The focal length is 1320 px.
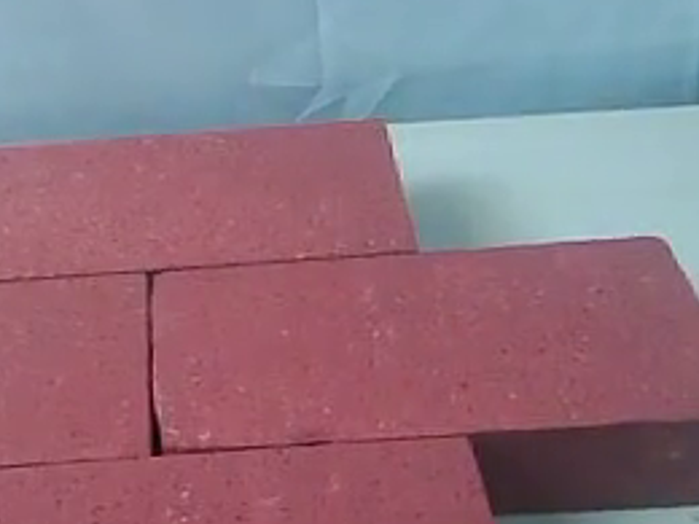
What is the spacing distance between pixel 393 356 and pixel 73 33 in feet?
1.112

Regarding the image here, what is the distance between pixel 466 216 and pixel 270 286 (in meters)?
0.164

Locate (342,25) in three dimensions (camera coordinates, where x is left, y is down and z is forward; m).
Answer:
(0.005, -0.140, 0.802)

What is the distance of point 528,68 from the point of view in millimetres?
832

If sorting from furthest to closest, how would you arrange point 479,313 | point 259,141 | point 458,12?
point 458,12 > point 259,141 > point 479,313

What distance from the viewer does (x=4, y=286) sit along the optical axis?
59.8 centimetres

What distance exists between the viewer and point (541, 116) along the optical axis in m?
0.808

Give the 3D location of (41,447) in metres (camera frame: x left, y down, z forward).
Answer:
(0.123, 0.074, 0.518)

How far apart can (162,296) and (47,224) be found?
0.272 feet

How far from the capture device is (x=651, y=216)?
73.1cm

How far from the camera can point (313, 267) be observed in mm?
610

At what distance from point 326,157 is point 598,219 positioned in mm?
151

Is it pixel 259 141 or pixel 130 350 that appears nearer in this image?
pixel 130 350

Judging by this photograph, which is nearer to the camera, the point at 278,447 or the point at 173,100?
the point at 278,447

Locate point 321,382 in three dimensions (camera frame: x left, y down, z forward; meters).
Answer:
(0.011, 0.050, 0.550)

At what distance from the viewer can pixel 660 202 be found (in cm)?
74.0

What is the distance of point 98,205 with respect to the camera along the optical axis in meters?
0.650

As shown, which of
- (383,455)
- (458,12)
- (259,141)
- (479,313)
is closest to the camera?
(383,455)

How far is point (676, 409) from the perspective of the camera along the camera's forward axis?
0.542 meters

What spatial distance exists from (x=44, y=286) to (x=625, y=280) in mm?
259

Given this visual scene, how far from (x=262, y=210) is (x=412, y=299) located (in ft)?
0.317

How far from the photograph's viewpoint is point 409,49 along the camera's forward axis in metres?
0.816

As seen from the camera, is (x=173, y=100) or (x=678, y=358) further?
(x=173, y=100)
